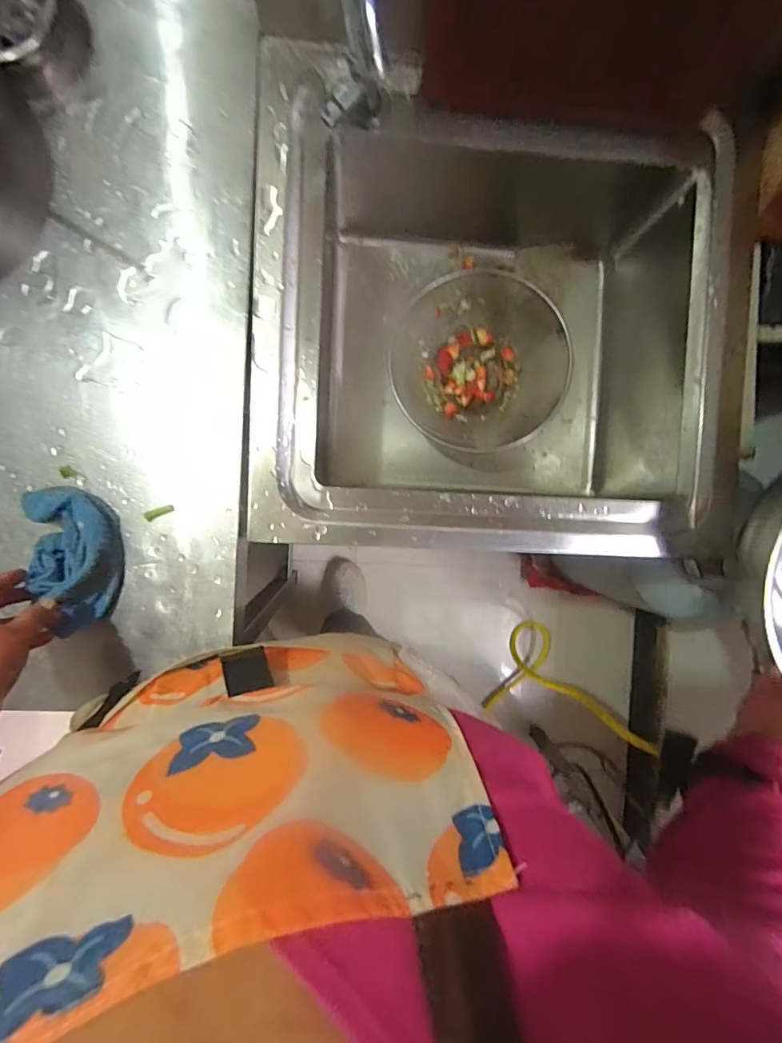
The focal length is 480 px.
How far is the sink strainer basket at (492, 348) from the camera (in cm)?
73.1
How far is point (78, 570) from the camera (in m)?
0.493
